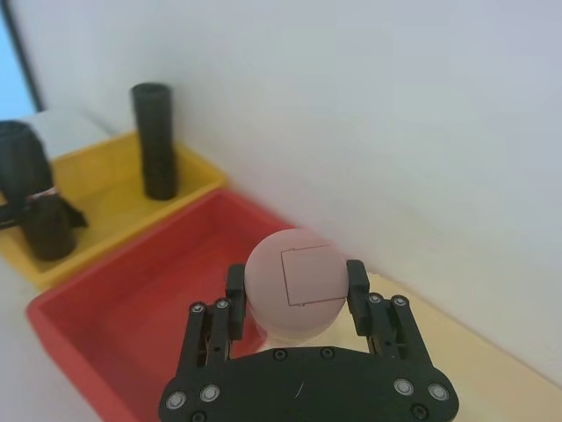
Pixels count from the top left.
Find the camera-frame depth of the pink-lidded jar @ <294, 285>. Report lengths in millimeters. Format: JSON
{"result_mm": 162}

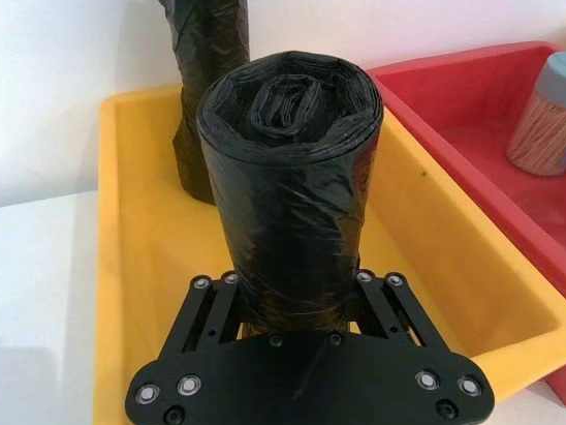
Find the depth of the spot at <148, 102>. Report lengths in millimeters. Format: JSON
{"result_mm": 274}

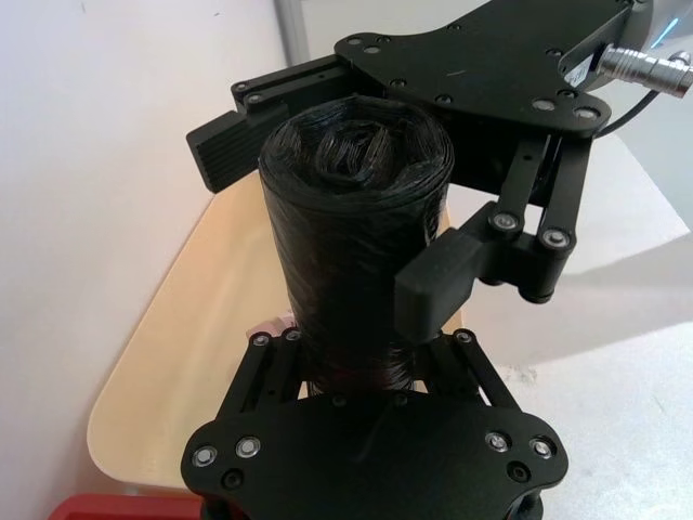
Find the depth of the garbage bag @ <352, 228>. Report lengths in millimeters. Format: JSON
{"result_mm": 98}

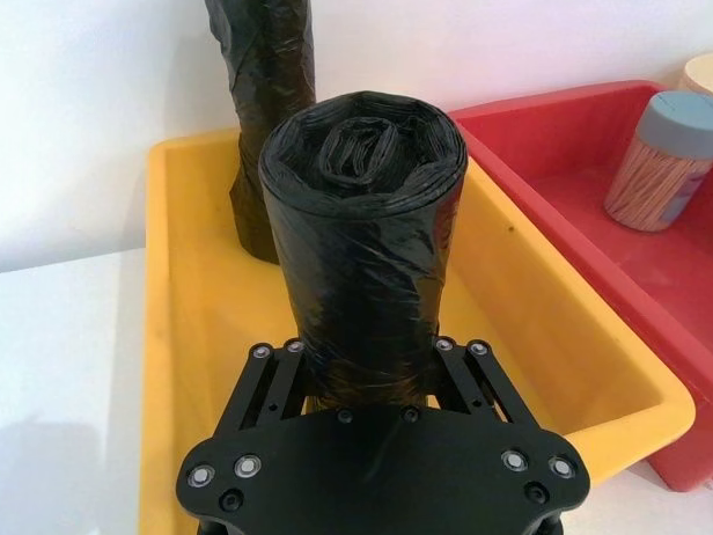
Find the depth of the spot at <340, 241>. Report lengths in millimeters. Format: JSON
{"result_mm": 92}

